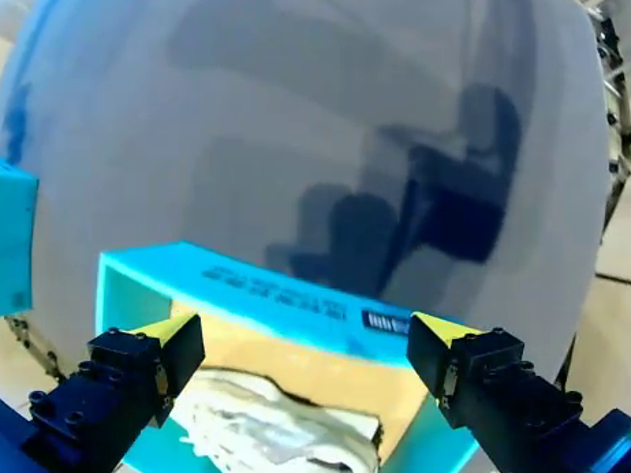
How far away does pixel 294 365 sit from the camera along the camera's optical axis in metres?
0.333

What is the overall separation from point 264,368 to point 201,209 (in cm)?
21.4

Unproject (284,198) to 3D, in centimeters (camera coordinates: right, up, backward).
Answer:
(-3.5, 4.2, -32.5)

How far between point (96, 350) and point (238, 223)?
0.277 metres

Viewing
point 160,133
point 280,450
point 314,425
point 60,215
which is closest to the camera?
point 280,450

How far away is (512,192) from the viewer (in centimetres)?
29.6

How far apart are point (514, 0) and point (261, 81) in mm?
449

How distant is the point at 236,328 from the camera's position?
1.106 feet

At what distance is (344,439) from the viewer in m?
0.271

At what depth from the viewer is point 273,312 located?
0.215 meters

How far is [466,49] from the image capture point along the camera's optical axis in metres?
0.289

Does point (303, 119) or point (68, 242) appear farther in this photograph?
point (68, 242)

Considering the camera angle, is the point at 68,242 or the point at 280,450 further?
the point at 68,242

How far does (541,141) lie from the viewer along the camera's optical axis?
28.6 centimetres

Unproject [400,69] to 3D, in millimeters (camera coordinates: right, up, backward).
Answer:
(107, 203, -301)

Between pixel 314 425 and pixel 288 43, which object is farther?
pixel 288 43

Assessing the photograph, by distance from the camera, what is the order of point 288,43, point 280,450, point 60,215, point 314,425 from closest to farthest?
point 280,450
point 314,425
point 288,43
point 60,215

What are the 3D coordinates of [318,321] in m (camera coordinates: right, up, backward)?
(0.003, -0.067, -0.221)

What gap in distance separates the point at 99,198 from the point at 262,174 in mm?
278

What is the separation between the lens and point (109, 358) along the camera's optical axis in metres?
0.063

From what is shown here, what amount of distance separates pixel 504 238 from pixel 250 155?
0.327 meters

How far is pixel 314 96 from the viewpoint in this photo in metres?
0.314

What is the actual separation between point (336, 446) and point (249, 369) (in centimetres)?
14.8
